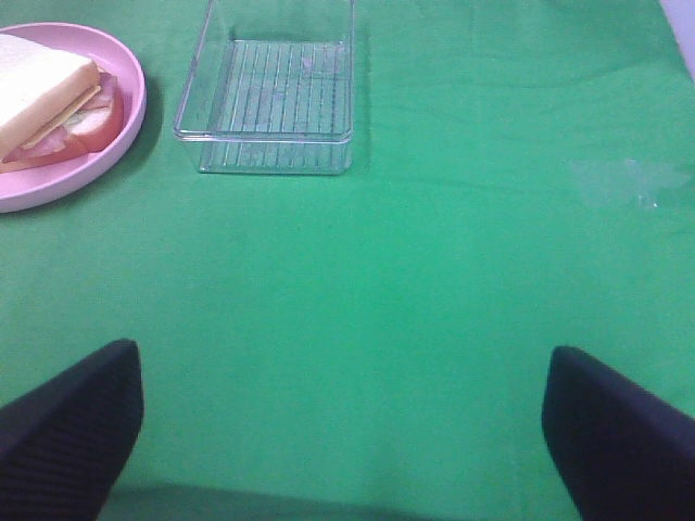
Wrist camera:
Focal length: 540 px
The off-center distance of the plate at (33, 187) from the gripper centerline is 23cm to the left.
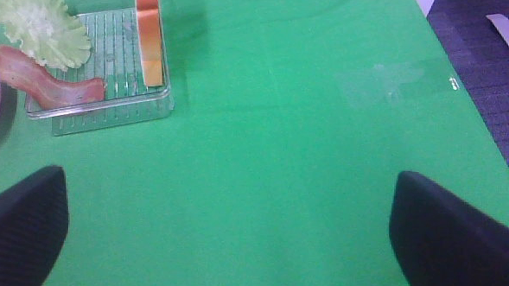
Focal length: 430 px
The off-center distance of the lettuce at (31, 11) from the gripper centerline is 20cm to the left.
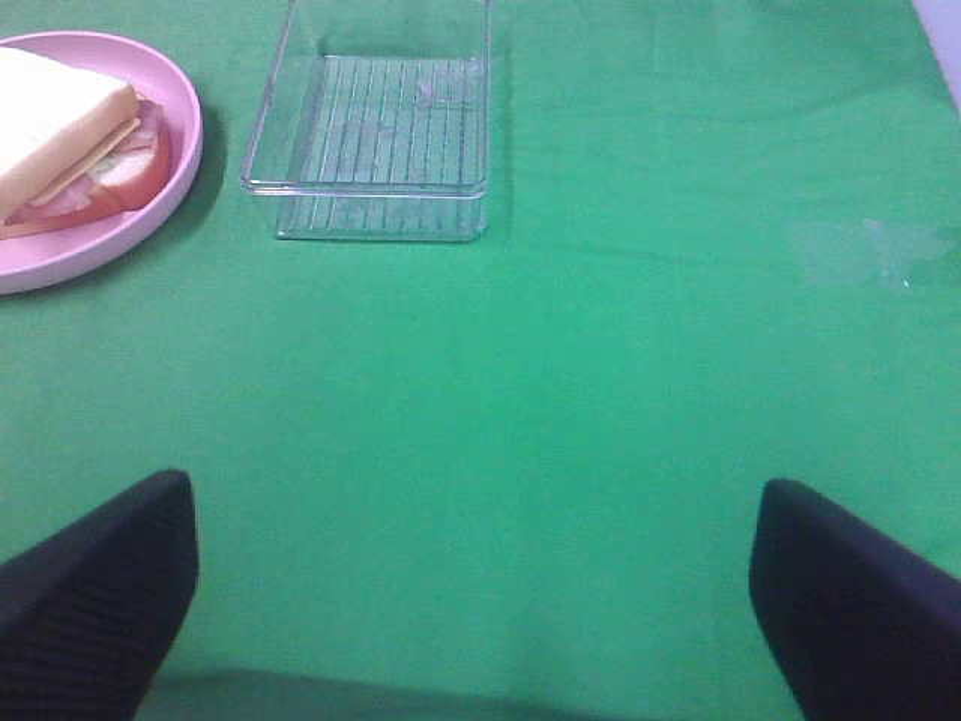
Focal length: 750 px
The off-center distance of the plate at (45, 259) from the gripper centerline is 23cm to the left.
